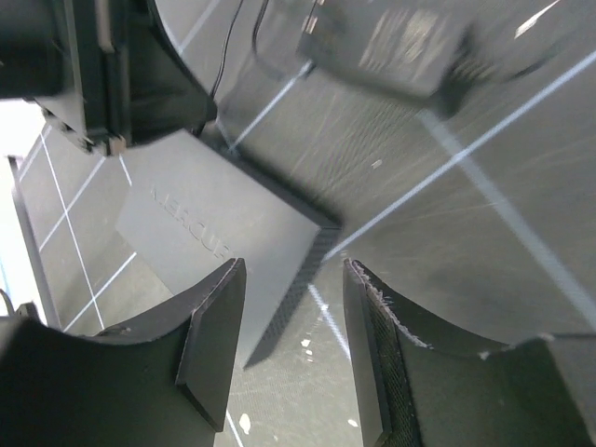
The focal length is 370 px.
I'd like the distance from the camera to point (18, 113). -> 432 mm
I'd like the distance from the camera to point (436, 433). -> 60 mm
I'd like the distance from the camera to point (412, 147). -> 188 mm
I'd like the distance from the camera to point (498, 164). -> 166 mm
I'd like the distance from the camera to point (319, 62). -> 170 mm
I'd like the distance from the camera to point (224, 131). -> 260 mm
